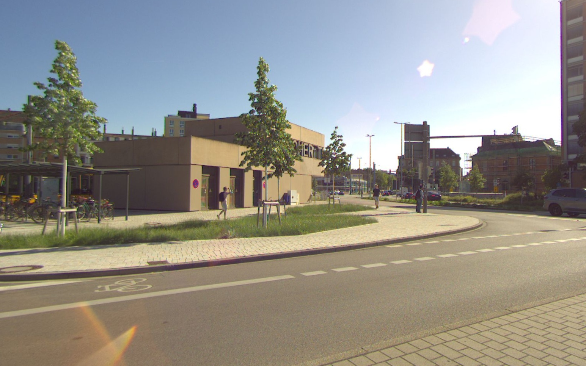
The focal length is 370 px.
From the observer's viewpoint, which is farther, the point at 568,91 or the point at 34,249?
the point at 568,91

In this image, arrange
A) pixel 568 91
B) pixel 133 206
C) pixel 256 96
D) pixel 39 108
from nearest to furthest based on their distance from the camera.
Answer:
pixel 39 108, pixel 256 96, pixel 133 206, pixel 568 91

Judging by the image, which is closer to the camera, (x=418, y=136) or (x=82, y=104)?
(x=82, y=104)

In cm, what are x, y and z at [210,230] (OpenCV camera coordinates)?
(-262, 145, 1200)

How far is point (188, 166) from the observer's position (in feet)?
76.9

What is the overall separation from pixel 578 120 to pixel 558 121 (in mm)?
31764

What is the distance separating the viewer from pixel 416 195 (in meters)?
25.2

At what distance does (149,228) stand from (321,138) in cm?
3132

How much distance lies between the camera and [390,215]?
19494 millimetres

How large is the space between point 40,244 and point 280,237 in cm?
642

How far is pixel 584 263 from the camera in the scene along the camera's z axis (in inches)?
270

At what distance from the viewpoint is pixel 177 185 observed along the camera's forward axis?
23750 millimetres

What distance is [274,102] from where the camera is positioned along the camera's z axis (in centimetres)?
1398

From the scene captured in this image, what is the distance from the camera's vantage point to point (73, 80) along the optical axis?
1182 cm

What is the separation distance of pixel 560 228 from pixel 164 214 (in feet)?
59.8

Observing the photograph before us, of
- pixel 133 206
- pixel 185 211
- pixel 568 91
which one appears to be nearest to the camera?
pixel 185 211

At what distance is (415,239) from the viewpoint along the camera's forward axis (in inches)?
415

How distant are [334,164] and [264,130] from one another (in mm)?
13675

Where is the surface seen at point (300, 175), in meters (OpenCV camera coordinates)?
(0.78, -0.75, 37.76)

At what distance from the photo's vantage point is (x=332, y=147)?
26836 millimetres

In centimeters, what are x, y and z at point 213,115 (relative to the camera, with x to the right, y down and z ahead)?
(-718, -588, 3411)

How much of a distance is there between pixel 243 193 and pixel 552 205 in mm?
21264

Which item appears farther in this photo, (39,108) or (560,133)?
(560,133)
